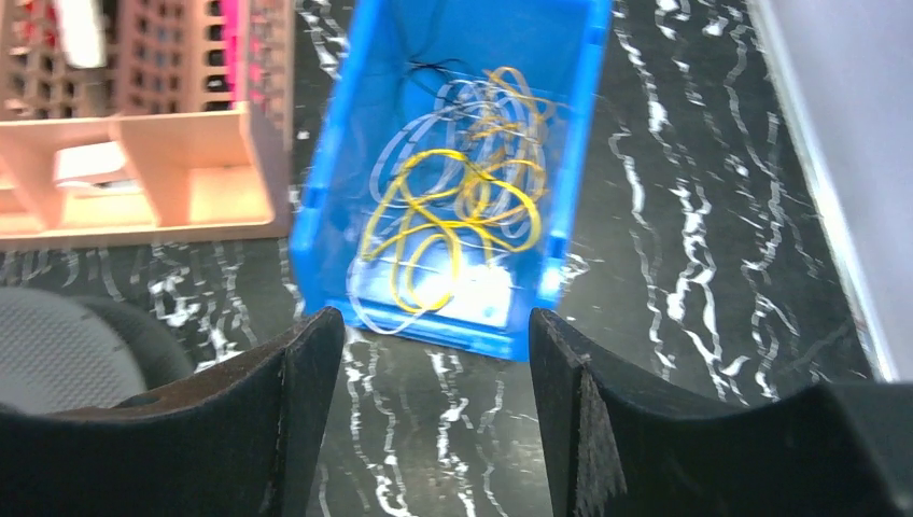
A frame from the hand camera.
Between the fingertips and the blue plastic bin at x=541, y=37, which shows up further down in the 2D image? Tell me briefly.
The fingertips are further down in the 2D image.
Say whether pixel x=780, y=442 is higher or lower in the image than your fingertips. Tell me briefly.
In the image, pixel x=780, y=442 appears lower than the fingertips.
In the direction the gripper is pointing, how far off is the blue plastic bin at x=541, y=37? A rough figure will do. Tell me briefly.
24 cm ahead.
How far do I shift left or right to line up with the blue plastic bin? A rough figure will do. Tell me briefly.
Maybe 7 cm to the right.
